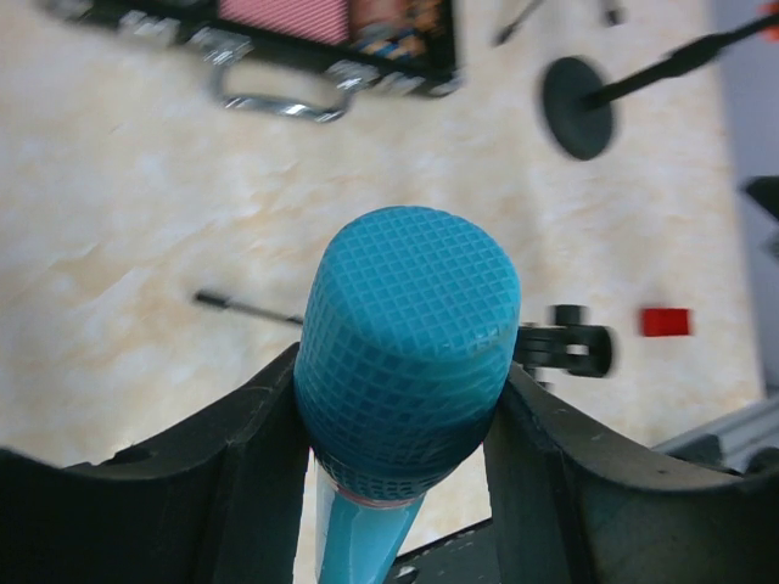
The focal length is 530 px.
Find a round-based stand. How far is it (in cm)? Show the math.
Location: (581, 122)
Edges: (561, 58), (594, 158)
Size in the image = √((594 − 561)² + (158 − 58)²) = 105 px
Actual size ≈ 10.8 cm
Distance from the camera = focal length × actual size / size in the image = 530 × 10.8 / 105 = 54.5 cm
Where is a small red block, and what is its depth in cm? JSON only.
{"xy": [663, 321], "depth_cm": 58.1}
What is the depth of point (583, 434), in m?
0.085
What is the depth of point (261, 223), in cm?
38.1
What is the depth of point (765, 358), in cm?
77.7
